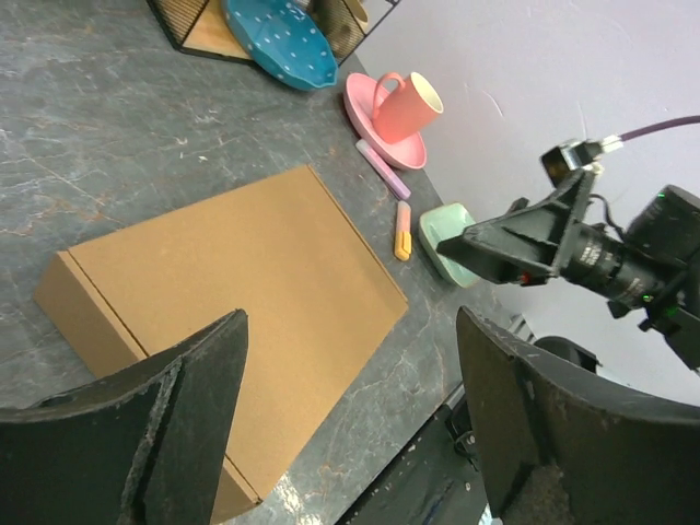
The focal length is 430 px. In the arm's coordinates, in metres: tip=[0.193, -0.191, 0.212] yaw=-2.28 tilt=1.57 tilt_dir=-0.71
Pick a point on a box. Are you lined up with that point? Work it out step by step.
Box: at (270, 248)
Where the gripper would land if lowered straight down: (131, 448)
Offset right in the image ≈ 0.040 m
Offset up in the image ≈ 0.149 m
Image right, in the arm's axes = (cos(yaw), sin(yaw)) = (cos(-2.28), sin(-2.28)) = (-0.651, -0.759)
Image up, in the arm's axes = (-sin(yaw), cos(yaw)) = (0.759, -0.651)
Move = offset right × image right + offset up × image up = 0.040 × (-0.651, -0.759) + 0.149 × (0.759, -0.651) = (0.087, -0.127) m
Goal = tip + move = (0.193, -0.191) + (0.087, -0.127) = (0.280, -0.318) m
Length of the move = √(0.087² + (-0.127)²) = 0.154 m
Lined up (within 0.02 m)? 0.154 ≥ 0.02, so no
